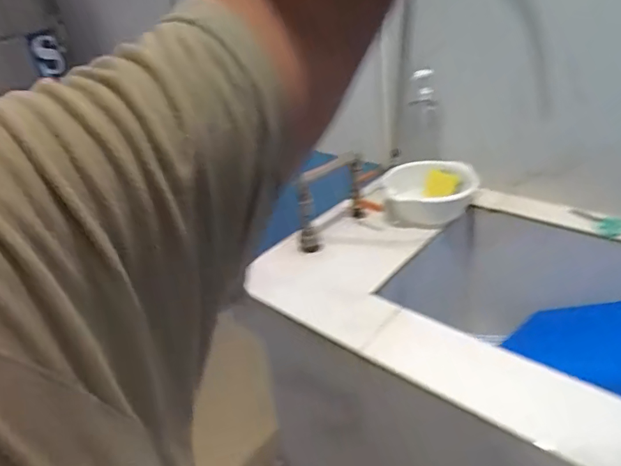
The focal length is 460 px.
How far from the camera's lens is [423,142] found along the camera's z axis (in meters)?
1.169

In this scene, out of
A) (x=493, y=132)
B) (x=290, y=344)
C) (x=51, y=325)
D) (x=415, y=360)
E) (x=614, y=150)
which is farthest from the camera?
(x=493, y=132)

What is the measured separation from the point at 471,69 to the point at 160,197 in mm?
1017

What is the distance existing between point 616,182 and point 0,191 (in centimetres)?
113.3

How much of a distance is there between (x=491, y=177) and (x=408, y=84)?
0.987ft

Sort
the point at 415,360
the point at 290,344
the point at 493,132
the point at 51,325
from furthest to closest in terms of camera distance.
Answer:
the point at 493,132 → the point at 290,344 → the point at 415,360 → the point at 51,325

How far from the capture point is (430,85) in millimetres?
1092

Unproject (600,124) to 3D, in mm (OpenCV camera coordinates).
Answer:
(620, -231, 990)

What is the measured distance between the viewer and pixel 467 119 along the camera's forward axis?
1.105 m

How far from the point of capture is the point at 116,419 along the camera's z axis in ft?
0.563

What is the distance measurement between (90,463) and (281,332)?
665 mm

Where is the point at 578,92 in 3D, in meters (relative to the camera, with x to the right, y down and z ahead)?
(0.572, -0.299, 0.988)

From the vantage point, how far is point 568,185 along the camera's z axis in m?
1.044

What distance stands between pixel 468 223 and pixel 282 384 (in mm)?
584

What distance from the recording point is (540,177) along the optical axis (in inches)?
42.27

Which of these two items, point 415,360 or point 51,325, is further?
point 415,360

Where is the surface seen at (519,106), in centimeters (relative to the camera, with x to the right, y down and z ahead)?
(47.4, -28.6, 105.1)

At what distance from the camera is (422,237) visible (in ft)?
3.298

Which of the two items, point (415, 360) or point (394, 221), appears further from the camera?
point (394, 221)

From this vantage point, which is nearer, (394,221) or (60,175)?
(60,175)

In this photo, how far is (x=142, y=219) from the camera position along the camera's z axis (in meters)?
0.175

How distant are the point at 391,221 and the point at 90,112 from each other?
928 millimetres

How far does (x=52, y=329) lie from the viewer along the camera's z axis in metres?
0.152
